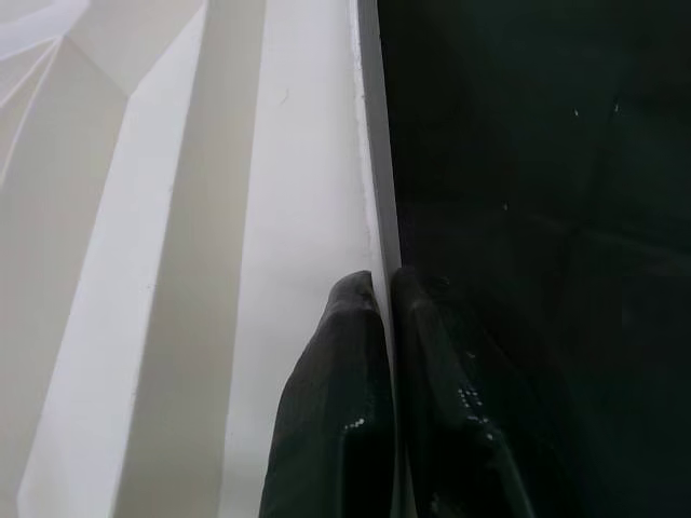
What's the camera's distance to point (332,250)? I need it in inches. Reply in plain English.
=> The estimated depth of point (332,250) from the camera is 5.0 in.
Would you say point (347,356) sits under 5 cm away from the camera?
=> no
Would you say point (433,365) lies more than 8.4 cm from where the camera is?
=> no
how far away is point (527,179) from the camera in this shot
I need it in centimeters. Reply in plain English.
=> The range from the camera to point (527,179) is 13.2 cm.
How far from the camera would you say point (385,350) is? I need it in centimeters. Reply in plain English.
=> Point (385,350) sits 6.8 cm from the camera.
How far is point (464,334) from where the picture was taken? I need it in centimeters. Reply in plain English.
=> From the lens, point (464,334) is about 6.6 cm away.
